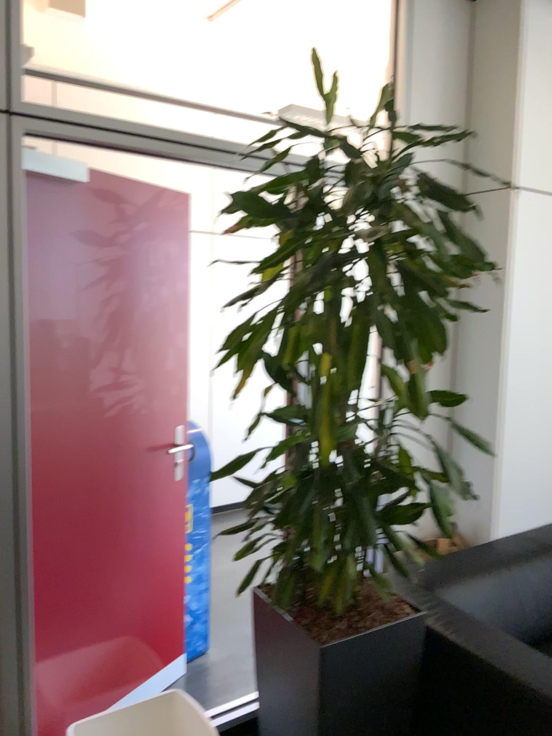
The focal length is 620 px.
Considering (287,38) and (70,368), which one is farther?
(287,38)

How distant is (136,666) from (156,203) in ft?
6.11

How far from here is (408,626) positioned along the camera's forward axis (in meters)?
1.86

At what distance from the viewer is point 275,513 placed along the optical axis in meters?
1.66

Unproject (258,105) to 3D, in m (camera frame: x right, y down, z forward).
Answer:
(-0.13, -1.96, 4.59)

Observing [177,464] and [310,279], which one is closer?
[310,279]

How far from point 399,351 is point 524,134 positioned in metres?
1.45

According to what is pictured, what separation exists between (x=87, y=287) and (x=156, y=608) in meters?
1.38

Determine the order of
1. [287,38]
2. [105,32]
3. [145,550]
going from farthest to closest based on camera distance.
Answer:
[287,38] → [105,32] → [145,550]

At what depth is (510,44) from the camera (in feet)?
8.30

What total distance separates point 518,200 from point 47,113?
190cm

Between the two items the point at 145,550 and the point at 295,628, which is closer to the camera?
the point at 295,628

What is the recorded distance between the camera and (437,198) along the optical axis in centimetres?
149

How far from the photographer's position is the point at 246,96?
14.9 feet

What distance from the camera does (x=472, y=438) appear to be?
274cm

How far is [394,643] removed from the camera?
5.99 ft

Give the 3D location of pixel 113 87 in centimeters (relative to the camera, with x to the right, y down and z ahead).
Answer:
(-105, -181, 397)

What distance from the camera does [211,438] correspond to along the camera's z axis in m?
4.67

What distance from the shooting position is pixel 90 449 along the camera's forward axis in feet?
7.33

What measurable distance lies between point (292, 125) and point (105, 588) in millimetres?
1774

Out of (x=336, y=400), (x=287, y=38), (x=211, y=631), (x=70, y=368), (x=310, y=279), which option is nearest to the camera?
(x=336, y=400)

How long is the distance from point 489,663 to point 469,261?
1136 millimetres

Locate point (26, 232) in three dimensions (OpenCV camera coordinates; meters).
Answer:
(-0.77, -0.42, 1.90)
